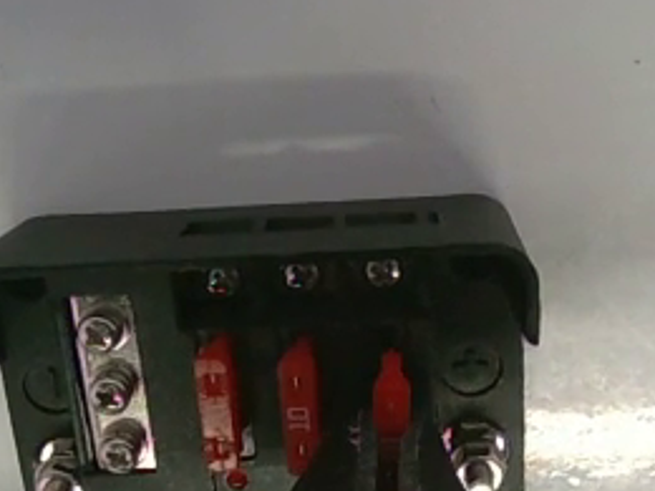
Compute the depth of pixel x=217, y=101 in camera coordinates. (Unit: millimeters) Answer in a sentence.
The distance between the lens and pixel x=217, y=101 is 167 mm.

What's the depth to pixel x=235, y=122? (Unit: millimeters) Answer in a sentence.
By my estimate, pixel x=235, y=122 is 168 mm from the camera.

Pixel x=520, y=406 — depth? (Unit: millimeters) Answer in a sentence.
Relative to the camera, pixel x=520, y=406 sits at a depth of 153 mm.

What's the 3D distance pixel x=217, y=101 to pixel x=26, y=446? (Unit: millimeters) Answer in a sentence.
The Euclidean distance from pixel x=217, y=101 to pixel x=26, y=446 measures 66 mm.

